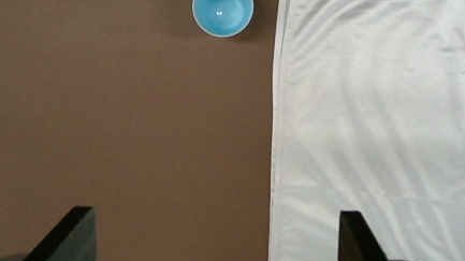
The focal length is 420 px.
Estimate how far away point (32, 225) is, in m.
0.618
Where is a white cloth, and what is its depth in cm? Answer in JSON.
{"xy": [430, 81], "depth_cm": 60.8}
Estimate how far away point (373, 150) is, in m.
0.613
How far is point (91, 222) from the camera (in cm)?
14.7
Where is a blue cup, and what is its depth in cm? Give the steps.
Position in the image: (222, 0)
Endpoints: (192, 6), (252, 6)
Apparent size = 252 − 192 = 60 px
Actual size ≈ 8.2 cm
Depth = focal length × actual size / apparent size = 420 × 8.2 / 60 = 57.4 cm
